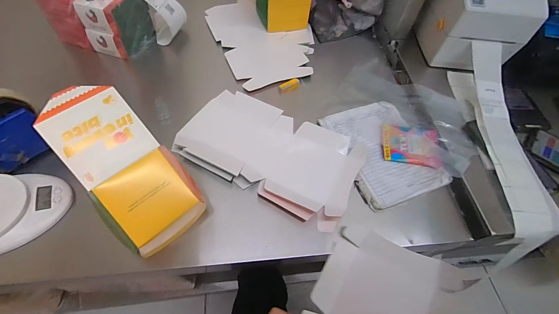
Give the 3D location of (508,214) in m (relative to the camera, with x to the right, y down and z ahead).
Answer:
(0.369, 0.092, 0.442)

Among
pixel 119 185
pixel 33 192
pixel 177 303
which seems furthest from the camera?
pixel 177 303

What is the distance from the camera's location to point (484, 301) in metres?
1.08

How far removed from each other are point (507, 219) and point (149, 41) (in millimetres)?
792

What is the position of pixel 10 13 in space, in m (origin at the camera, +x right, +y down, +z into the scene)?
(-0.754, -0.403, 0.769)

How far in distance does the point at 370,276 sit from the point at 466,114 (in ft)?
1.29

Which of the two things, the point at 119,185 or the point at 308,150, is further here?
the point at 308,150

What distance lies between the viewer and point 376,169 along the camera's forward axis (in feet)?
1.61

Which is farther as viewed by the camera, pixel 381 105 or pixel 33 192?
pixel 381 105

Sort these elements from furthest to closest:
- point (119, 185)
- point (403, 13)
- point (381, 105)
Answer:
point (403, 13)
point (381, 105)
point (119, 185)

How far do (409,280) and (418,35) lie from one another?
0.57 m

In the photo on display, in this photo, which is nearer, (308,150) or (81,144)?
(81,144)

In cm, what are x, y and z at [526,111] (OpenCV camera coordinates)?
(54.0, -10.0, 59.9)

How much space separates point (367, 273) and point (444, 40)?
50.1cm

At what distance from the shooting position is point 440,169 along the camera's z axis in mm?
494

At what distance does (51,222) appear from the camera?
1.314 feet

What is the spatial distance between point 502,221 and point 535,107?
31.3cm

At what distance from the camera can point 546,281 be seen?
3.501ft

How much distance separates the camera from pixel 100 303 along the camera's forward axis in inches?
35.42

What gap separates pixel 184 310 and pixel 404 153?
994 millimetres

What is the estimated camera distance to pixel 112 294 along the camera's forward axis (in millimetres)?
896

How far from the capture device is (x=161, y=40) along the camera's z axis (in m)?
0.65

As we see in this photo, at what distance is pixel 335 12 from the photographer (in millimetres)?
697
